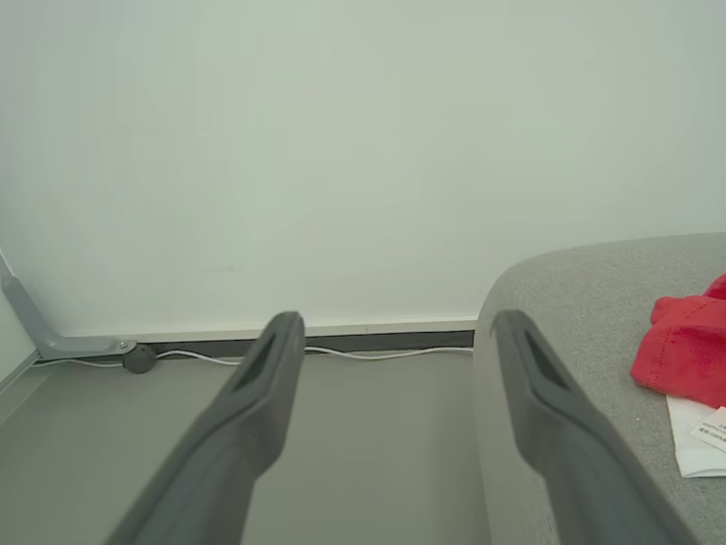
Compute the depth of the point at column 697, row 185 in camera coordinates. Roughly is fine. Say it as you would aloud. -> Seven hundred twenty-two millimetres.
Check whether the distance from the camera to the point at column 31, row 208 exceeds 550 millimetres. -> Yes.
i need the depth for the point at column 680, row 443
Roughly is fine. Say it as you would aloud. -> Two hundred eighty-one millimetres.
